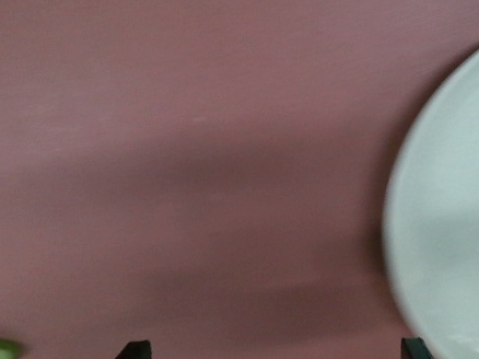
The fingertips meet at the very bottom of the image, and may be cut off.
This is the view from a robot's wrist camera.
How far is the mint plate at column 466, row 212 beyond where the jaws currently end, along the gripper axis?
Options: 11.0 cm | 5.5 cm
5.5 cm
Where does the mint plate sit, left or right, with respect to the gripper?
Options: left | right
right
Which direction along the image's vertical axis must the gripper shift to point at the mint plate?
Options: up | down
up
